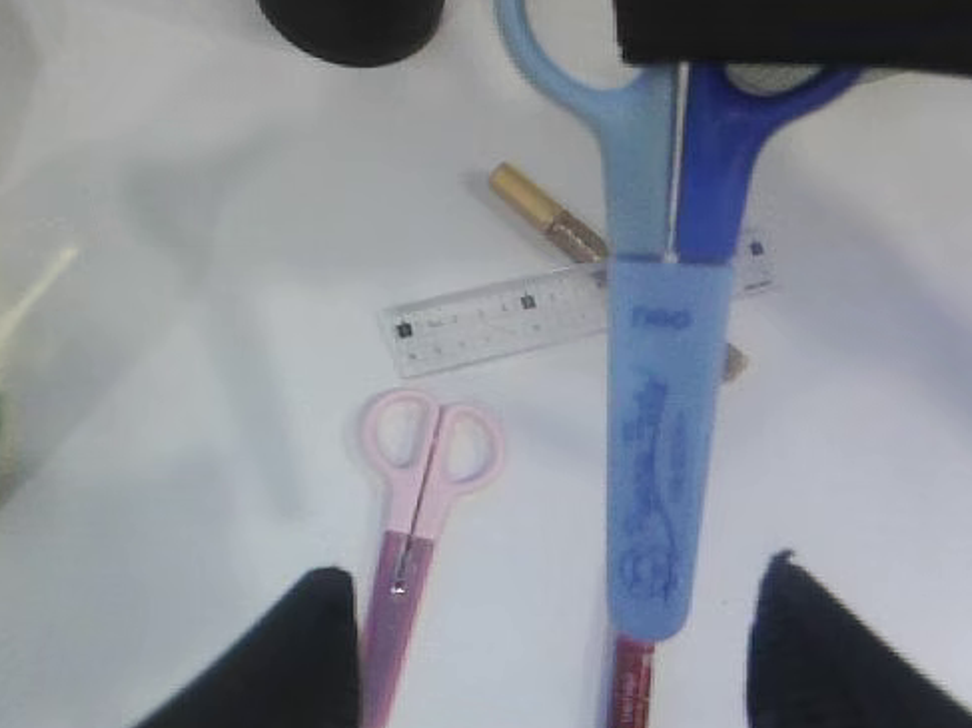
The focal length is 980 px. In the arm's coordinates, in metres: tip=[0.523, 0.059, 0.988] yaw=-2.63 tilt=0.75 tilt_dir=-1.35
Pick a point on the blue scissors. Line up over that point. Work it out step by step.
Blue scissors: pixel (667, 308)
Going straight down, the gripper lands at: (370, 688)
Gap right in the image: about 0.020 m
Gap up in the image: about 0.051 m
Image right, in the arm's axes = (cos(yaw), sin(yaw)) = (cos(-2.63), sin(-2.63)) = (-0.872, -0.490)
Image up, in the arm's axes = (-sin(yaw), cos(yaw)) = (0.490, -0.872)
Move = gap right * image right + gap up * image up = 0.020 * (-0.872, -0.490) + 0.051 * (0.490, -0.872) = (0.008, -0.054) m
Target = tip + move = (0.523, 0.059) + (0.008, -0.054) = (0.531, 0.005) m
Length of the move = sqrt(0.008^2 + (-0.054)^2) = 0.055 m
Lined up before the move (within 0.02 m)? 0.055 >= 0.02, so no
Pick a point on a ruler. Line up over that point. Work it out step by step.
Ruler: pixel (507, 318)
Going straight down, the gripper lands at: (370, 688)
Gap right in the image: about 0.042 m
Gap up in the image: about 0.137 m
Image right, in the arm's axes = (cos(yaw), sin(yaw)) = (cos(-2.63), sin(-2.63)) = (-0.872, -0.490)
Image up, in the arm's axes = (-sin(yaw), cos(yaw)) = (0.490, -0.872)
Move = gap right * image right + gap up * image up = 0.042 * (-0.872, -0.490) + 0.137 * (0.490, -0.872) = (0.031, -0.140) m
Target = tip + move = (0.523, 0.059) + (0.031, -0.140) = (0.554, -0.081) m
Length of the move = sqrt(0.031^2 + (-0.140)^2) = 0.143 m
Lined up before the move (within 0.02 m)? 0.143 >= 0.02, so no
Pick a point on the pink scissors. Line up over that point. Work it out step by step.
Pink scissors: pixel (424, 485)
Going straight down, the gripper lands at: (370, 688)
Gap right in the image: about 0.014 m
Gap up in the image: about 0.069 m
Image right, in the arm's axes = (cos(yaw), sin(yaw)) = (cos(-2.63), sin(-2.63)) = (-0.872, -0.490)
Image up, in the arm's axes = (-sin(yaw), cos(yaw)) = (0.490, -0.872)
Move = gap right * image right + gap up * image up = 0.014 * (-0.872, -0.490) + 0.069 * (0.490, -0.872) = (0.022, -0.067) m
Target = tip + move = (0.523, 0.059) + (0.022, -0.067) = (0.545, -0.008) m
Length of the move = sqrt(0.022^2 + (-0.067)^2) = 0.071 m
Lined up before the move (within 0.02 m)? 0.071 >= 0.02, so no
